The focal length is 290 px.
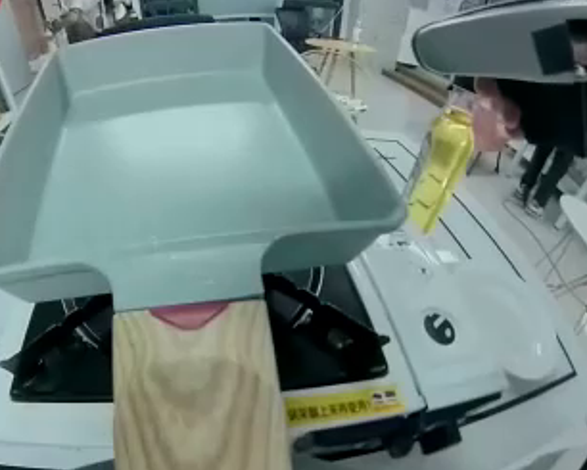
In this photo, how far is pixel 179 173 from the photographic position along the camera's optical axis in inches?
5.10

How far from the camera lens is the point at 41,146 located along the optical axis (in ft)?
0.355

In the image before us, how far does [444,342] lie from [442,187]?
209 millimetres

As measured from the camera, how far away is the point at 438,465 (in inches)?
7.90

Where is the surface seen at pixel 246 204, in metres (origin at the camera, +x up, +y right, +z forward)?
(0.014, -0.020, 0.130)

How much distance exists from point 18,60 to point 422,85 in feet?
18.785

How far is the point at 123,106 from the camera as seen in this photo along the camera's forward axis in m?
0.146

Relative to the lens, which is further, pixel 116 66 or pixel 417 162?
pixel 417 162

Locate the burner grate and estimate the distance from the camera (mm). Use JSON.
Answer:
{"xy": [332, 342], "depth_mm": 162}

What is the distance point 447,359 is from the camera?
0.167 metres

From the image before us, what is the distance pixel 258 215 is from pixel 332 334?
0.083 metres

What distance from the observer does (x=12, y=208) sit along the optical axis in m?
0.084

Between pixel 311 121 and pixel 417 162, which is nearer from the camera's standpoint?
pixel 311 121

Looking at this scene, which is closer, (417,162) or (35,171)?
(35,171)

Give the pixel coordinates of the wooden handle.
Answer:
(194, 447)

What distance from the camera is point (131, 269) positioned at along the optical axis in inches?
2.63

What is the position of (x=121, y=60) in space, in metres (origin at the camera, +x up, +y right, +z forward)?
(0.115, -0.095, 0.152)

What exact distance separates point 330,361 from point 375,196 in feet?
0.293

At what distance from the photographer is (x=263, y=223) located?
0.413ft
